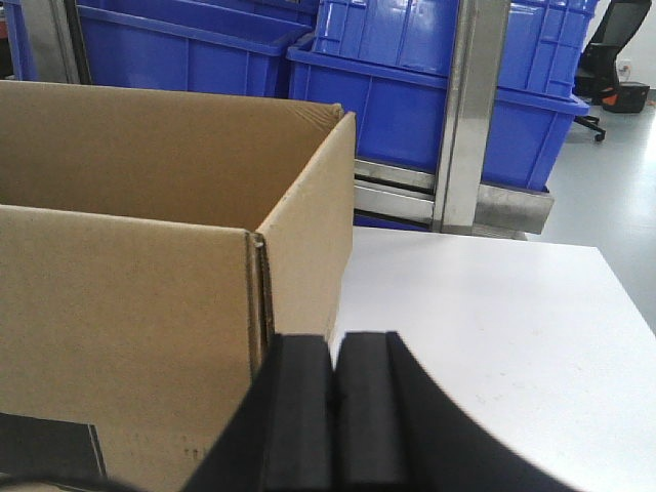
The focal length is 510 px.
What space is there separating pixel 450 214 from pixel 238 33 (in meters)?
0.517

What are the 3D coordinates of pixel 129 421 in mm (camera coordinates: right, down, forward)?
(-114, 111, 296)

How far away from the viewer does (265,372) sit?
0.094m

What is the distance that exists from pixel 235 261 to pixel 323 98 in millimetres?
629

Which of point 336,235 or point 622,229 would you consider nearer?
point 336,235

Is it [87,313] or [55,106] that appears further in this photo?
[55,106]

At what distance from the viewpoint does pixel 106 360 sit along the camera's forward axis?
278 millimetres

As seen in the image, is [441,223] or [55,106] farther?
[441,223]

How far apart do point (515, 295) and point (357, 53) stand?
16.64 inches

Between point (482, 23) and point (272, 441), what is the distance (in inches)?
28.17

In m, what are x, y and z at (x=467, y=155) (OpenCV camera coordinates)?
(0.208, -0.110, 0.765)

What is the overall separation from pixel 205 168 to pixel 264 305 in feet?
0.951

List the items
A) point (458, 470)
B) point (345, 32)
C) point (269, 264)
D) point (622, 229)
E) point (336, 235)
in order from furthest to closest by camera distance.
point (622, 229) → point (345, 32) → point (336, 235) → point (269, 264) → point (458, 470)

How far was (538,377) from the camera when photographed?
52.9 centimetres

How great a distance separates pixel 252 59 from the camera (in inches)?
31.55

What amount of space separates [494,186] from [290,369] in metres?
0.809

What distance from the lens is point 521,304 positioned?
0.644 m

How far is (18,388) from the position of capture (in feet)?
0.972

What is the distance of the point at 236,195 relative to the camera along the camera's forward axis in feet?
1.708

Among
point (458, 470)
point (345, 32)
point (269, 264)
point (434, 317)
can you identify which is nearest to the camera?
point (458, 470)

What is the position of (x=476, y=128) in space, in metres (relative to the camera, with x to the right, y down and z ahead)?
(0.214, -0.146, 0.747)

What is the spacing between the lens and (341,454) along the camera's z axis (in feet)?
0.244

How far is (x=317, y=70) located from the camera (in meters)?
0.807
